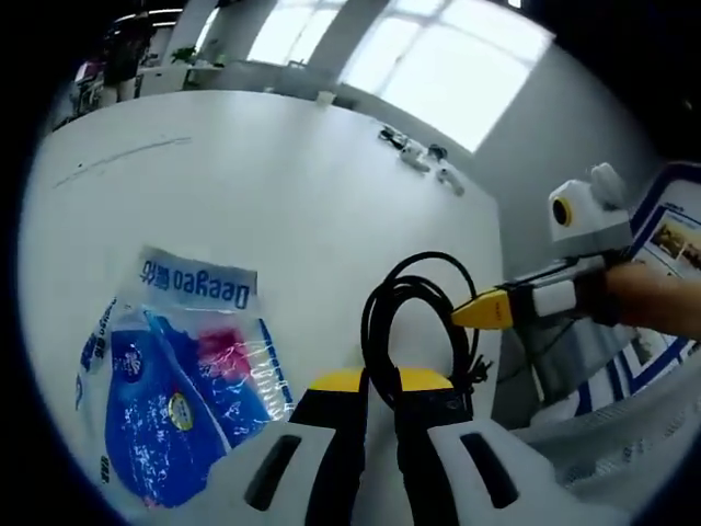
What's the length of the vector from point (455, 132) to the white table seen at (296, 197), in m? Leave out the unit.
2.045
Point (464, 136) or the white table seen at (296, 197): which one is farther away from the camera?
point (464, 136)
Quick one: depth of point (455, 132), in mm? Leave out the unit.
1746
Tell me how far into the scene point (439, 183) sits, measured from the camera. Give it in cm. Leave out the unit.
74.9
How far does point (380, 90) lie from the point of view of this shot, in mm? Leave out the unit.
1846
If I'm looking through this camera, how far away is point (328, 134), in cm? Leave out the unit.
56.2
